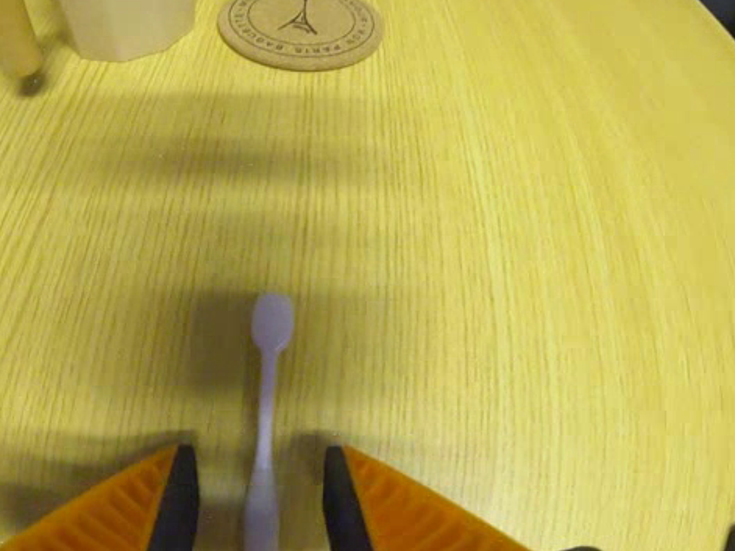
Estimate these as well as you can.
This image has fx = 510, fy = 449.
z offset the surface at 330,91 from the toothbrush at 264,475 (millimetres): 75
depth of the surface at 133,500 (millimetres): 106
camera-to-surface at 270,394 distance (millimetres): 149
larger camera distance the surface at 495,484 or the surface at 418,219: surface at 418,219
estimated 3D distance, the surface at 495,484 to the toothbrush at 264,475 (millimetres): 81
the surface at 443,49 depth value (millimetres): 251
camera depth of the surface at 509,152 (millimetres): 224
